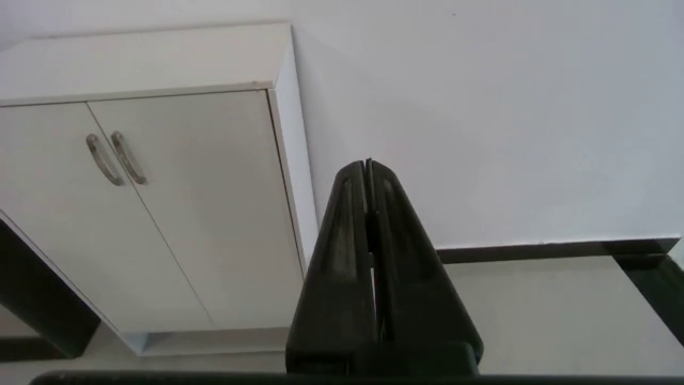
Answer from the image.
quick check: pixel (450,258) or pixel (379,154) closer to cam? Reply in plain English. Of the two, pixel (450,258) and pixel (379,154), the one nearest the camera is pixel (379,154).
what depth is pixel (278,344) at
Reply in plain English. In camera coordinates, pixel (278,344) has a depth of 93.5 cm.
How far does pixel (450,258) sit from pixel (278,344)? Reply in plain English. The vector from pixel (278,344) to pixel (450,258) has a length of 59.3 cm.
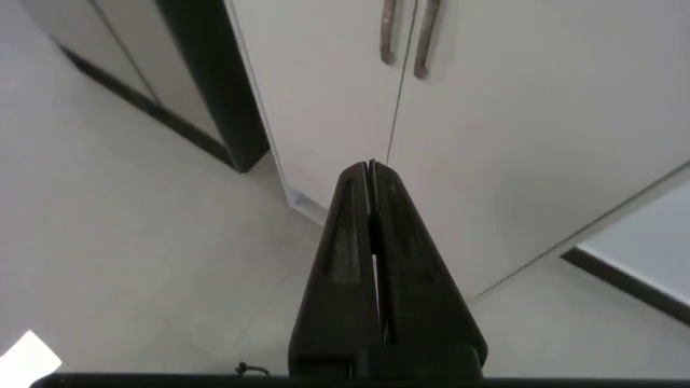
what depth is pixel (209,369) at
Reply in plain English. In camera coordinates, pixel (209,369) has a depth of 84.4 cm.
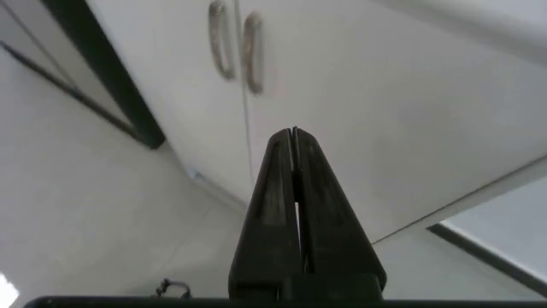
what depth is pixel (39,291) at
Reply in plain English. In camera coordinates, pixel (39,291) has a depth of 82.0 cm.
